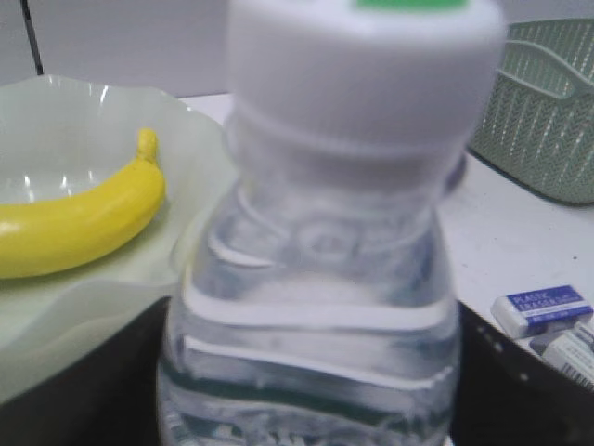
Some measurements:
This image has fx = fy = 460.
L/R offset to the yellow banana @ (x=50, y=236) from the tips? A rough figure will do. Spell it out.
One hundred twenty-one millimetres to the left.
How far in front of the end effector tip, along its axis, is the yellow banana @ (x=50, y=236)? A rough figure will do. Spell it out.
Ninety-nine millimetres.
